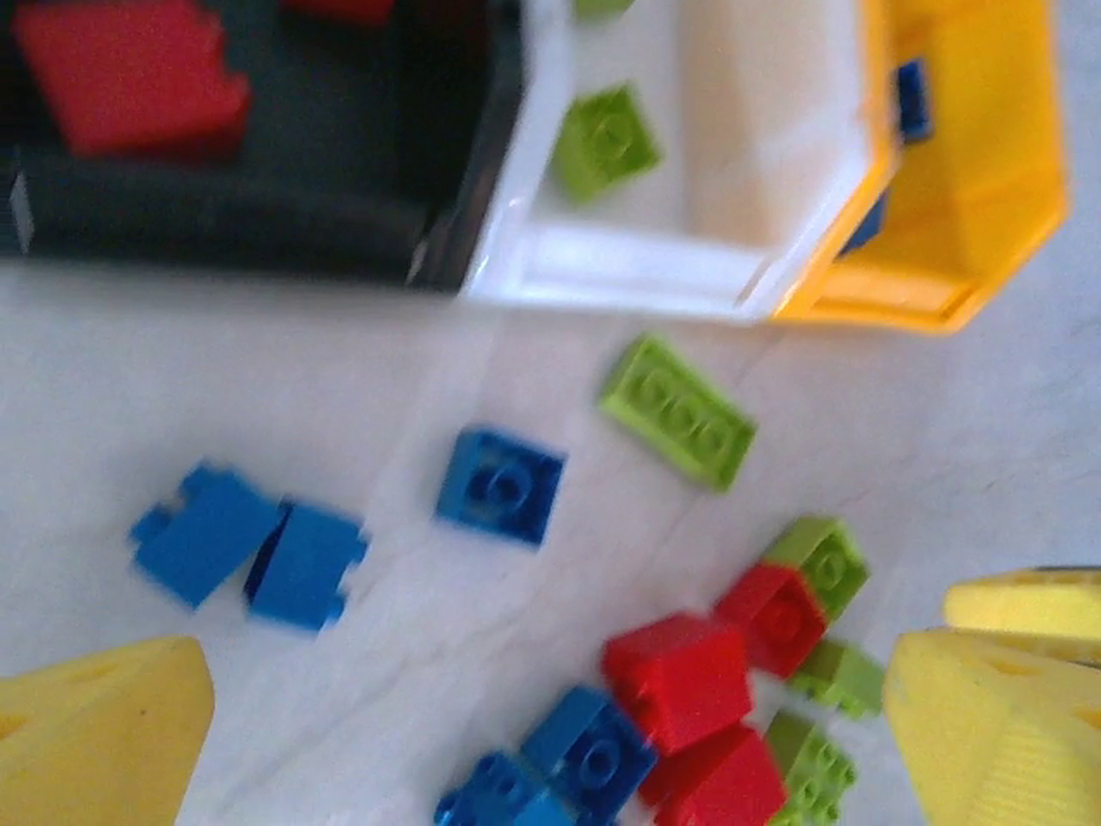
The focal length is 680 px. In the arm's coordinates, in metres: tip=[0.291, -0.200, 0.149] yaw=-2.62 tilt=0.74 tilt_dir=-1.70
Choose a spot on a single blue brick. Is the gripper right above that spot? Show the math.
Single blue brick: at (501, 486)
Going straight down, the gripper lands at: (335, 573)
Gap right in the picture ≈ 0.045 m
Gap up in the picture ≈ 0.027 m
Picture right, in the arm's axes = (cos(yaw), sin(yaw)) = (cos(-2.62), sin(-2.62)) = (-0.867, -0.498)
Picture up, in the arm's axes = (-sin(yaw), cos(yaw)) = (0.498, -0.867)
Move = gap right × picture right + gap up × picture up = 0.045 × (-0.867, -0.498) + 0.027 × (0.498, -0.867) = (-0.026, -0.046) m
Goal = tip + move = (0.291, -0.200) + (-0.026, -0.046) = (0.265, -0.246) m
Distance to move = √((-0.026)² + (-0.046)²) = 0.053 m
Lined up (within 0.02 m)? 0.053 ≥ 0.02, so no
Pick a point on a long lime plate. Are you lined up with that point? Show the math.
Long lime plate: at (676, 410)
Going straight down, the gripper lands at: (335, 573)
Gap right in the picture ≈ 0.123 m
Gap up in the picture ≈ 0.056 m
Picture right, in the arm's axes = (cos(yaw), sin(yaw)) = (cos(-2.62), sin(-2.62)) = (-0.867, -0.498)
Picture up, in the arm's axes = (-sin(yaw), cos(yaw)) = (0.498, -0.867)
Move = gap right × picture right + gap up × picture up = 0.123 × (-0.867, -0.498) + 0.056 × (0.498, -0.867) = (-0.079, -0.110) m
Goal = tip + move = (0.291, -0.200) + (-0.079, -0.110) = (0.212, -0.310) m
Distance to move = √((-0.079)² + (-0.110)²) = 0.135 m
Lined up (within 0.02 m)? 0.135 ≥ 0.02, so no
